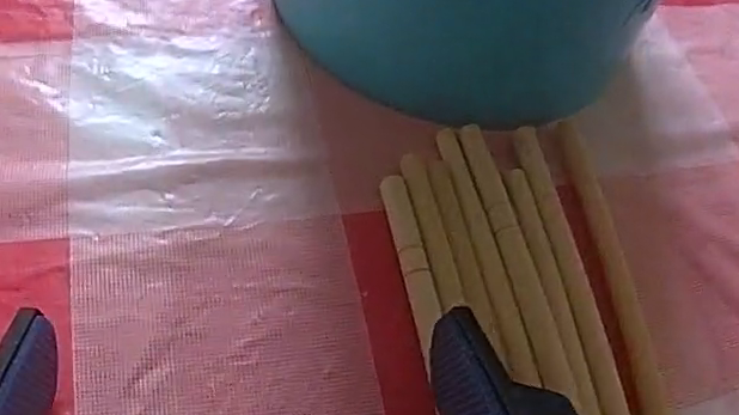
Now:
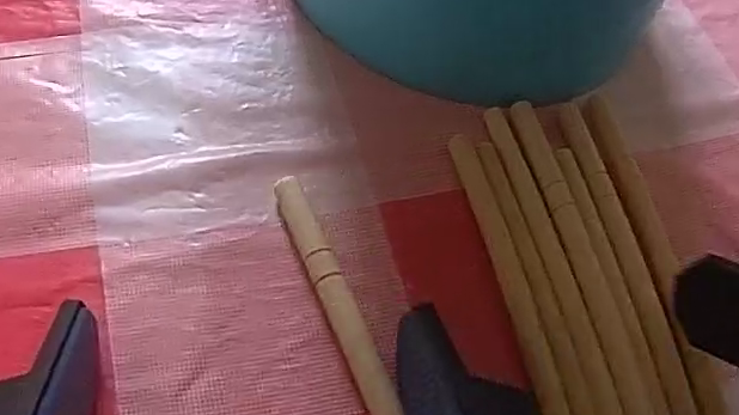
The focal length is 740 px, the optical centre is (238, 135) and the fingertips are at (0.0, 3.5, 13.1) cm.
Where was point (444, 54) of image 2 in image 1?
[416, 72]
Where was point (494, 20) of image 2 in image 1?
[460, 39]
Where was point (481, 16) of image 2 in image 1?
[448, 34]
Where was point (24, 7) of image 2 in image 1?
[22, 12]
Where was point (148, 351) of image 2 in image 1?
[107, 341]
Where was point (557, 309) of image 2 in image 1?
[497, 326]
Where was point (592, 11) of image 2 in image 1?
[561, 33]
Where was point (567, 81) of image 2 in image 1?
[538, 105]
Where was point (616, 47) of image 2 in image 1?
[592, 73]
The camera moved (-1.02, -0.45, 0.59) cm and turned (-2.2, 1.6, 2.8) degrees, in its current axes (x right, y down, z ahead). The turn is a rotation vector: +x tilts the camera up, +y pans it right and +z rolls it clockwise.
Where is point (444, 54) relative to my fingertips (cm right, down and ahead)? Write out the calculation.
Match in image 1: (416, 72)
Lens distortion: small
Corrected for the turn = (416, 72) rotated by (2.2, -1.6, -2.8) degrees = (391, 36)
Disparity in x = 391 - 444 = -53 px
Pixels from centre = 391 - 238 = 153 px
Depth = (focal length * move right - pixels from centre * move ahead) / disparity = (740 * (-1.02) - 153 * 0.59) / (-53) = (-754.8 - 90.27) / (-53) = -845.07 / (-53) = 15.9 cm
Right of the camera ~ 4.6 cm
Down from the camera ~ -1.8 cm
From the fingertips = (right, down, depth) - fingertips = (4.6, -1.8, 15.9) - (0.0, 3.5, 13.1) = (4.6, -5.3, 2.8) cm
Is that point where the fingertips would close? no
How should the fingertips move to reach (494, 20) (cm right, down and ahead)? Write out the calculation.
Match in image 1: (460, 39)
Lens distortion: too large to triangulate
Estimated depth ~ 13.9 cm
Right of the camera ~ 5.1 cm
Down from the camera ~ -2.3 cm
From the fingertips = (right, down, depth) - fingertips = (5.1, -2.3, 13.9) - (0.0, 3.5, 13.1) = (5.1, -5.8, 0.8) cm
Is that point where the fingertips would close? no
